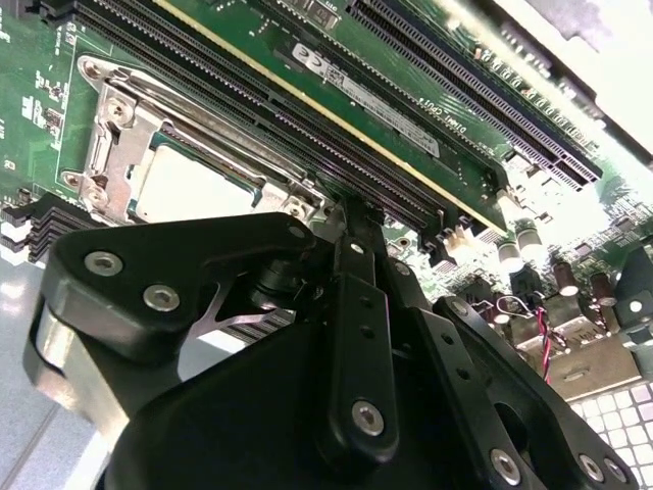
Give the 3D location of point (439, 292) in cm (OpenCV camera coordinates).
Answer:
(5.1, 2.2, 18.1)

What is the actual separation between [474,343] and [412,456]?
47 millimetres

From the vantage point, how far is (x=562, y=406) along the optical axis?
0.292 feet

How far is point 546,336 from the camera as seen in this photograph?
0.149 meters

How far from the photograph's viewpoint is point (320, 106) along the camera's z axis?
0.093 m

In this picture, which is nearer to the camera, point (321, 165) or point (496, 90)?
point (496, 90)

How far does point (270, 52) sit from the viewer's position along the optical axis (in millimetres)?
94

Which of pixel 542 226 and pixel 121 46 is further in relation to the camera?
pixel 542 226

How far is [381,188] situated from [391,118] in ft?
0.123

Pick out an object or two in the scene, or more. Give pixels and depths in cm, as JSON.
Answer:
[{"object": "cpu cover", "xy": [117, 127], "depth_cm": 14.1}]

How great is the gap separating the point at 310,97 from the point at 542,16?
0.058 metres

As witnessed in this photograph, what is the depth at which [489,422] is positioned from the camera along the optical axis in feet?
0.237

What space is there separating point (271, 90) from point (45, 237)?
0.419 feet

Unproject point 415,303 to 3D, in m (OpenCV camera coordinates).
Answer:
(0.025, 0.017, 0.111)

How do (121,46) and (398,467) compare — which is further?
(121,46)

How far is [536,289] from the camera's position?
156 millimetres

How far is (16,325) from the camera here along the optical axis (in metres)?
0.184

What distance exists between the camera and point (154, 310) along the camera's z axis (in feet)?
0.225
